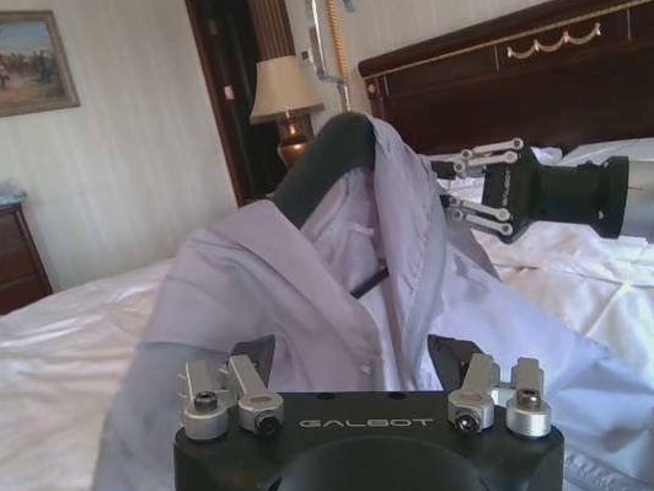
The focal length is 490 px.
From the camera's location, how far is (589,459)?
467 millimetres

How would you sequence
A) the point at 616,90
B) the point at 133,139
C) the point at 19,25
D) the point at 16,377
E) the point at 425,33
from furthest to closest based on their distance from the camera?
the point at 133,139
the point at 19,25
the point at 425,33
the point at 616,90
the point at 16,377

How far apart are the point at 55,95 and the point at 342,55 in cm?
196.7

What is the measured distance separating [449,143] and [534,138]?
1.379 feet

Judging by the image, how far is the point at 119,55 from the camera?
135.73 inches

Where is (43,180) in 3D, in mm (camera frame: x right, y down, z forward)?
(-1889, -435, 3195)

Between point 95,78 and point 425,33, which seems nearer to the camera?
point 425,33

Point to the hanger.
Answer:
[325,160]

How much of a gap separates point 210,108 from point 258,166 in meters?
0.605

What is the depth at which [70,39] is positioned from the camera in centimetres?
323.7

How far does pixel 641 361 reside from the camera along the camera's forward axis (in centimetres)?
62.2

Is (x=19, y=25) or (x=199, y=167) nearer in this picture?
(x=19, y=25)

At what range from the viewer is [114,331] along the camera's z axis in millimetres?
1112

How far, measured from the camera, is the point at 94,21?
10.888ft

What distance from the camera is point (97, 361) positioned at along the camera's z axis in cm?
96.9

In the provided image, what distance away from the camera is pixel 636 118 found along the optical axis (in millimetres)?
1696

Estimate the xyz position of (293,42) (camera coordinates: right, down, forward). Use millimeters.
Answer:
(-207, -1243, 2941)

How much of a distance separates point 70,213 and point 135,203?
17.85 inches
